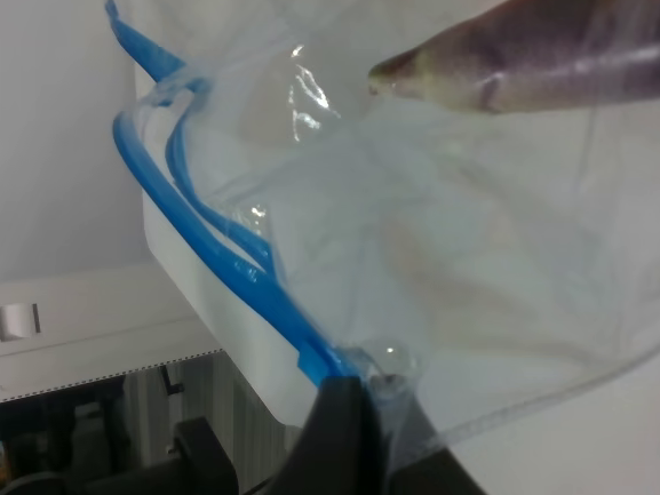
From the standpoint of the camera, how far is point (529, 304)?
11.54 inches

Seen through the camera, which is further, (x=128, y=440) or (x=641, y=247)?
(x=128, y=440)

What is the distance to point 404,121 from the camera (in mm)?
352

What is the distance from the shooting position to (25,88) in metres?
0.774

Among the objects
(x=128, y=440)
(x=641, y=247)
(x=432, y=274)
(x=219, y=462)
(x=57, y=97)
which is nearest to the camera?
(x=641, y=247)

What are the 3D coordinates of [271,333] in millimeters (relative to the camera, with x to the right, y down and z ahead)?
(-46, 68, 552)

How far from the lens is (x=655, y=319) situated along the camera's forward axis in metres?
0.245

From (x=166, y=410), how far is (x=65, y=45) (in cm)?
302.5

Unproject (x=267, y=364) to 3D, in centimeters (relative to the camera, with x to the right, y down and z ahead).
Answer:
(-5.1, 9.5, 57.0)

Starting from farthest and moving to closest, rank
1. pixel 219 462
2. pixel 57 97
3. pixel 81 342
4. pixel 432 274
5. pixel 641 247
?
1. pixel 81 342
2. pixel 57 97
3. pixel 219 462
4. pixel 432 274
5. pixel 641 247

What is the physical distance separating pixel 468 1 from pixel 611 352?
160 millimetres

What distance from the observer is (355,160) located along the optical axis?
39.0 cm

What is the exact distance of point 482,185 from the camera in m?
0.310

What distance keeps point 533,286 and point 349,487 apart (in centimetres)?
22.4

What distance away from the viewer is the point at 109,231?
2.971 ft

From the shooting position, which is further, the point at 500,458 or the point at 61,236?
the point at 61,236

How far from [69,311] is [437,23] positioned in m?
1.238

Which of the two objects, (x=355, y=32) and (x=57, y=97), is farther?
(x=57, y=97)

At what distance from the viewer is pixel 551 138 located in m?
0.272

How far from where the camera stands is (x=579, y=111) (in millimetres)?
260

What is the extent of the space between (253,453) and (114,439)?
2.300 m

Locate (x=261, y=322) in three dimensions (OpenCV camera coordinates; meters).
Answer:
(-0.056, 0.062, 0.569)

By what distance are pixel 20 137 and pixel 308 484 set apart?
80.6cm
